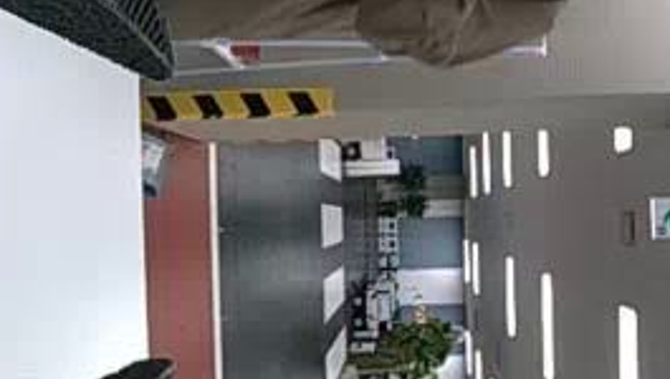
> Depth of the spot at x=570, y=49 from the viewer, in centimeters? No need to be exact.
about 202 cm
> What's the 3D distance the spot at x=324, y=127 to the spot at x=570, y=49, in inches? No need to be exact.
about 44 in
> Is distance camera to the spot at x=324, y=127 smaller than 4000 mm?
yes
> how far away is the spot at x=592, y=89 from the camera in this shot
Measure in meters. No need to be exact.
about 2.00 m
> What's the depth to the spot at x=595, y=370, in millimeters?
about 4571 mm
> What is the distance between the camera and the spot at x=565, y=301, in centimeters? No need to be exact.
about 552 cm
